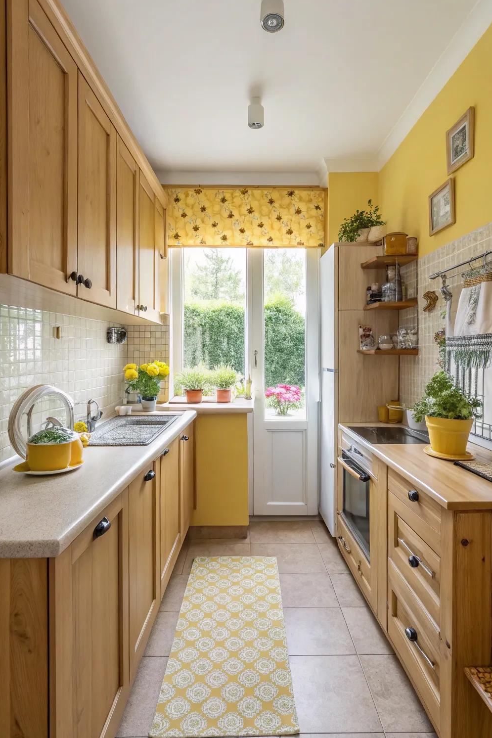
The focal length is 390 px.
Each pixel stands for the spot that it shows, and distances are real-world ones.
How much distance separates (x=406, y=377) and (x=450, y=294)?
2.66 feet

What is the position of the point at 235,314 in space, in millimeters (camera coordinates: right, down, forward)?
(-88, -462, 3316)

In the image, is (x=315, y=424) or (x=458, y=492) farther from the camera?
(x=315, y=424)

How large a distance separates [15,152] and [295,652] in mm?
2177

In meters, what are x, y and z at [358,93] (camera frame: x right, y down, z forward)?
(0.65, -1.59, 2.26)

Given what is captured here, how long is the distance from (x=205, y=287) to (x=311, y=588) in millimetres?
2330

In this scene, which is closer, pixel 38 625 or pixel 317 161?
pixel 38 625

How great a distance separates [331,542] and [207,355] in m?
1.74

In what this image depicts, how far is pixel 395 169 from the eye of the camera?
8.97 feet

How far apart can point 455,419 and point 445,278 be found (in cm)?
87

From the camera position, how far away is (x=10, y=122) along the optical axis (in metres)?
1.01

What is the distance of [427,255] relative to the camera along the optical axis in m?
2.32

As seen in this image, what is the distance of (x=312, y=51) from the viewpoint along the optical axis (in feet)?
6.29

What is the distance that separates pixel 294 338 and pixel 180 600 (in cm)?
206

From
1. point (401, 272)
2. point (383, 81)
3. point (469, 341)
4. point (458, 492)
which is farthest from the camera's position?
point (401, 272)

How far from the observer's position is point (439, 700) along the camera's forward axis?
130cm

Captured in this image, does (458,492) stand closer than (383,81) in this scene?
Yes

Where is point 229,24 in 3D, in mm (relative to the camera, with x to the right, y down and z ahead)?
(-75, -1542, 1751)

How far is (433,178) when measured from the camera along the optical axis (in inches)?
87.2

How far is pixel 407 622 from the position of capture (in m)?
1.59

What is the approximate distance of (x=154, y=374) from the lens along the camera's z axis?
8.84 feet

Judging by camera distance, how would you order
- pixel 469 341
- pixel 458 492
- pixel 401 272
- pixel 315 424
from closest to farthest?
1. pixel 458 492
2. pixel 469 341
3. pixel 401 272
4. pixel 315 424

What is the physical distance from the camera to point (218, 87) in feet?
7.18
